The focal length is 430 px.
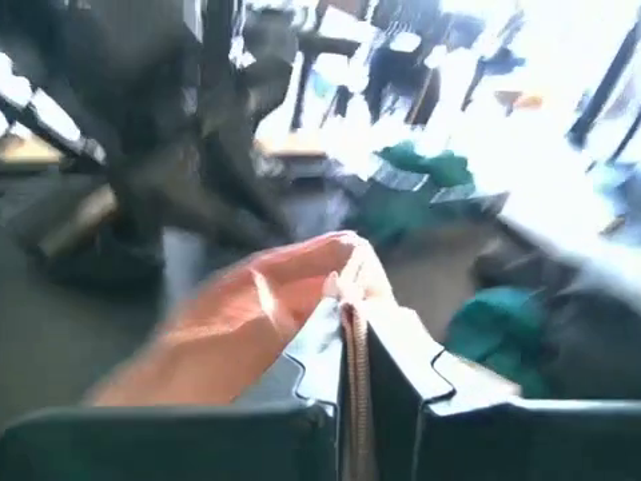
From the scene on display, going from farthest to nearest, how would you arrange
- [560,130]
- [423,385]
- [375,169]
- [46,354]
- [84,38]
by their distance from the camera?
[560,130] > [375,169] > [46,354] > [84,38] > [423,385]

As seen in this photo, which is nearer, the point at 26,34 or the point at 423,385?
the point at 423,385

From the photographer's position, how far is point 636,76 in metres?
3.053

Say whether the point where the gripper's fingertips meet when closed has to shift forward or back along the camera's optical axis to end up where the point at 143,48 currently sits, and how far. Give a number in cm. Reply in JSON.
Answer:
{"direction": "forward", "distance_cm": 7.5}

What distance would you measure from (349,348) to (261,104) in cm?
21.1

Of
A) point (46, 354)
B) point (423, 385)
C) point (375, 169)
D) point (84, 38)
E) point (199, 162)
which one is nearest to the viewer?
point (423, 385)

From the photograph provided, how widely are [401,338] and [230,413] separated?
50 millimetres

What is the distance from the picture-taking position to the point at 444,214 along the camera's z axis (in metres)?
0.547

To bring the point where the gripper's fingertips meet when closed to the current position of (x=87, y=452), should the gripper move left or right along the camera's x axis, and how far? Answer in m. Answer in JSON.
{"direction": "left", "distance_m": 0.028}

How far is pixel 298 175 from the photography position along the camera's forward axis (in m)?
0.624

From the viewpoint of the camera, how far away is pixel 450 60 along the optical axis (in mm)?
2647

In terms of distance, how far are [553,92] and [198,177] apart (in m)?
3.492

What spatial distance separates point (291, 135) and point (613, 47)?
3.294 meters

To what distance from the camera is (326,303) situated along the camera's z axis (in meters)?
0.100

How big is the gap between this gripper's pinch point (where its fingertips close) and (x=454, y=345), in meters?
0.305

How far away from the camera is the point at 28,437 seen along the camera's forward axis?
3.5 cm

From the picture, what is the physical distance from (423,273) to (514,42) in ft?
9.315

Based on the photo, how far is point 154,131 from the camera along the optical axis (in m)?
0.213

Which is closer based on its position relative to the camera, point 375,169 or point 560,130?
point 375,169

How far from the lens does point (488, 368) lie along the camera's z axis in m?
0.357

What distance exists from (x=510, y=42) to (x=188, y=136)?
3.073 m

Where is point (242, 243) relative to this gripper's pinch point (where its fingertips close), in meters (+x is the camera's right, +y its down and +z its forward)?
(-0.049, -0.017, 0.114)

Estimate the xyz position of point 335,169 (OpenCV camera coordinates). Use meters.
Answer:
(0.019, -0.089, 0.545)

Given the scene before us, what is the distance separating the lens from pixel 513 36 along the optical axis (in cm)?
274.2

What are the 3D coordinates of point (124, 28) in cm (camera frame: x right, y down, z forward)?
(-8.2, -8.9, 17.9)

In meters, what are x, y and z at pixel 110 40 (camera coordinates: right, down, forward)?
(-0.088, -0.083, 0.178)
